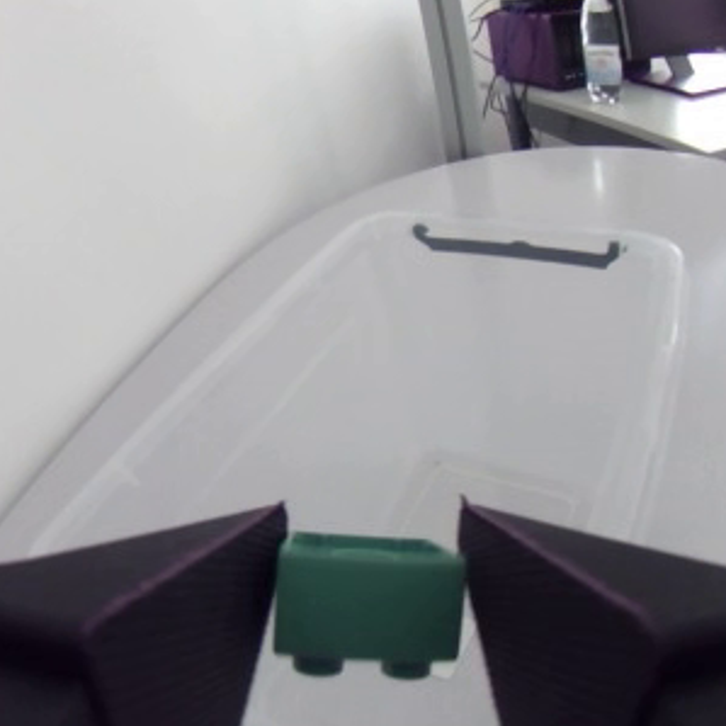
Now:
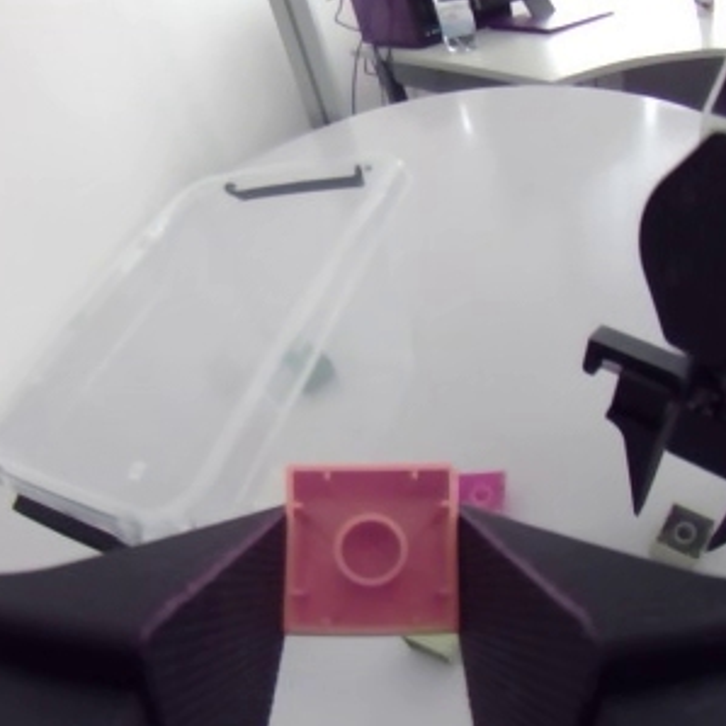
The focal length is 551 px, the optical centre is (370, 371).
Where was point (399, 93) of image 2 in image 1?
[525, 136]
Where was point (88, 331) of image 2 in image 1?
[213, 410]
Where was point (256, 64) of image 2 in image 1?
[386, 84]
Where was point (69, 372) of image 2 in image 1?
[179, 468]
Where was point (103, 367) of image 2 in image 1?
[226, 462]
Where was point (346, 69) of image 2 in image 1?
[478, 103]
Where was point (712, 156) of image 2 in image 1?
moved
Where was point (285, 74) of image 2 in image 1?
[413, 99]
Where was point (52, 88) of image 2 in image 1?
[168, 68]
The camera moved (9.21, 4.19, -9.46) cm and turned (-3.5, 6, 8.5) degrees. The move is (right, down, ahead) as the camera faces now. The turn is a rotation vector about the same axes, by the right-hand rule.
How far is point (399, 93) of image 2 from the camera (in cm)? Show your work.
Match in image 1: (525, 136)
Lens distortion: too large to triangulate
Depth ~ 140.3 cm
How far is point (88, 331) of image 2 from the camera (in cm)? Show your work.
Match in image 1: (213, 410)
Lens distortion: too large to triangulate
Depth ~ 33.1 cm
